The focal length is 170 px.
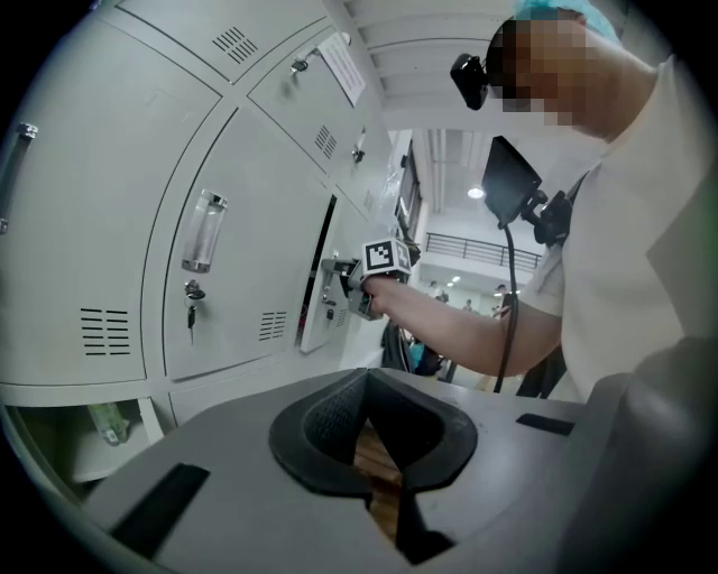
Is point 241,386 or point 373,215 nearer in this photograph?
point 241,386

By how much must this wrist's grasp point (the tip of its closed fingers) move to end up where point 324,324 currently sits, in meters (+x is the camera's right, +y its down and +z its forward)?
(-0.123, 0.063, 0.383)

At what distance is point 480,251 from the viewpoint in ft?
17.603

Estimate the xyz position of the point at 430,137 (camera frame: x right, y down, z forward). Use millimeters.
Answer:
(1686, -3759, 3304)

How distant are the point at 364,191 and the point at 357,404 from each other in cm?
63.2

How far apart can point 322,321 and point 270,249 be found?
0.256 m

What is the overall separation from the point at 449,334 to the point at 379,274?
0.546 ft

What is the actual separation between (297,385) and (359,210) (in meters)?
0.586

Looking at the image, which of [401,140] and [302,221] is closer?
[302,221]

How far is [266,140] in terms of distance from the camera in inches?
8.58

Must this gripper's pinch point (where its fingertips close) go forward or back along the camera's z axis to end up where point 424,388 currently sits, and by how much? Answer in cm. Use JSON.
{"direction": "back", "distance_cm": 2.6}

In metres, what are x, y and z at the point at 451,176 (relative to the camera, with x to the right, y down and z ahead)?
(2.742, -3.411, 4.400)

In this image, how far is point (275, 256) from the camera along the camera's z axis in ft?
1.018

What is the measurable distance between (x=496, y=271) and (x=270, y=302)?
6929mm

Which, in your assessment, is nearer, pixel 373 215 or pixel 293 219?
pixel 293 219

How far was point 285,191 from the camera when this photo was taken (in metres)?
0.291

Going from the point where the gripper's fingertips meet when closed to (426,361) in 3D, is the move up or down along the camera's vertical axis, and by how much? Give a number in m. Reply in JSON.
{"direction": "down", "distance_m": 0.523}

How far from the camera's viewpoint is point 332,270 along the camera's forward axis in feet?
1.227

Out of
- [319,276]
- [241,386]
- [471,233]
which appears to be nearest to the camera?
[241,386]

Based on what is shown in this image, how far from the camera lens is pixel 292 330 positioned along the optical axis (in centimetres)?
39.7

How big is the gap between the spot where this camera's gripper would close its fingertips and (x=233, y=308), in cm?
27.0

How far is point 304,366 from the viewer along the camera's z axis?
0.467 metres

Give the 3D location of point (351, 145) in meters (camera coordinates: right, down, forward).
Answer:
(-0.035, -0.430, 0.430)

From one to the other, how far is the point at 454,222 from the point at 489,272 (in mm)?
2238

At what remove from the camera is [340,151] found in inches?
15.65

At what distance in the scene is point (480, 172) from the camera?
3.788 meters

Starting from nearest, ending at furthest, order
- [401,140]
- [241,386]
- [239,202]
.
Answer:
[239,202], [241,386], [401,140]
